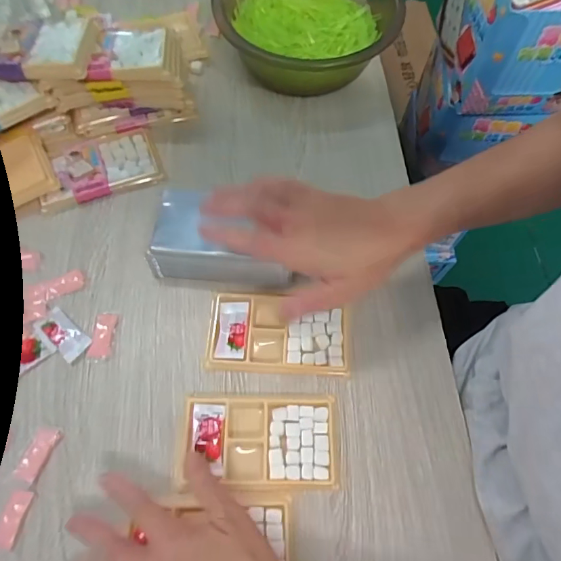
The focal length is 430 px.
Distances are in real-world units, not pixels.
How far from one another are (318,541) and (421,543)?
0.280ft

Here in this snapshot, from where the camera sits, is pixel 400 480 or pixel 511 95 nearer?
pixel 400 480

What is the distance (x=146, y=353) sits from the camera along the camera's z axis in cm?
41.2

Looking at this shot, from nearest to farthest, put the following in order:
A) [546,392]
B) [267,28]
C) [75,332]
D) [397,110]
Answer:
[546,392]
[75,332]
[267,28]
[397,110]

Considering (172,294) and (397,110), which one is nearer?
(172,294)

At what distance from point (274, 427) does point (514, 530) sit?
0.641ft

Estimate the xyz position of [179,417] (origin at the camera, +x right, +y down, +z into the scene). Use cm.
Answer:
(-9.1, 12.3, 38.9)

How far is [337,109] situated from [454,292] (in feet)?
0.894

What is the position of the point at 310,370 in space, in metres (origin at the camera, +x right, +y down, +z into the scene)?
(0.028, 0.082, 0.398)

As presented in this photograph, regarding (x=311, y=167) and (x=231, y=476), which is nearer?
(x=231, y=476)

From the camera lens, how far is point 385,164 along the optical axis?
20.22 inches

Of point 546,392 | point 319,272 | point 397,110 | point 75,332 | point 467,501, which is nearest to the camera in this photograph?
point 546,392

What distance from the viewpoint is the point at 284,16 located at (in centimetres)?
56.1

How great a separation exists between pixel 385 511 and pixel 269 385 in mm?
142

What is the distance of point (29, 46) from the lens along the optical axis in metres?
0.457

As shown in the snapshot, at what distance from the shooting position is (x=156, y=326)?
42.4 cm

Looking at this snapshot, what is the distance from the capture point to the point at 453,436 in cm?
38.8

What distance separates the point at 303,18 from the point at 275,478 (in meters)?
0.549

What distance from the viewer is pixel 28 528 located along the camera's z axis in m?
0.352

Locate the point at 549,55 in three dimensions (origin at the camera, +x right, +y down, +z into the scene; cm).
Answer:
(28.1, -23.4, 45.1)

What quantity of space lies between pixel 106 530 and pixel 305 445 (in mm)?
168

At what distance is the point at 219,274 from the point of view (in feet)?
1.402

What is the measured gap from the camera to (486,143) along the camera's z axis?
0.583 meters
